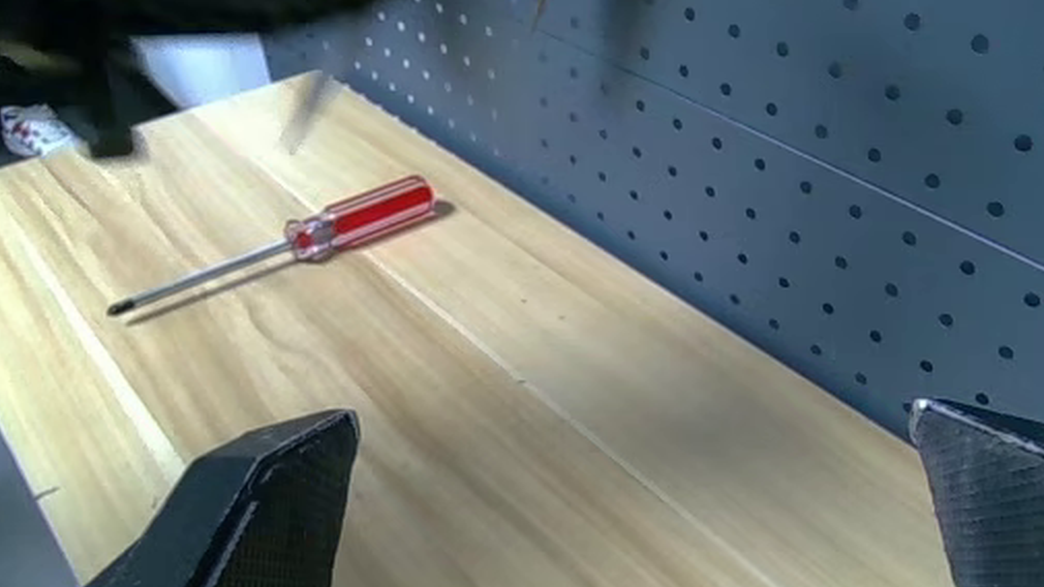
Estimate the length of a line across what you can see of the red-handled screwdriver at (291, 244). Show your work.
True size ≈ 18.1 cm
Edges: (108, 311), (432, 193)
Apparent size = √((432 − 108)² + (311 − 193)²) = 345 px
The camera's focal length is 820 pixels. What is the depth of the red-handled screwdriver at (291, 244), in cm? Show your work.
Depth = focal length × true size / apparent size = 820 × 18.1 / 345 = 43.0 cm
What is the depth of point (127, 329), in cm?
40.2
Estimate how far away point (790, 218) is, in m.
0.349
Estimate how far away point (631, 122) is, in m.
0.399
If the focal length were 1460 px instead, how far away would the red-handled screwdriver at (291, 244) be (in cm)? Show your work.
Depth = focal length × true size / apparent size = 1460 × 18.1 / 345 = 76.6 cm
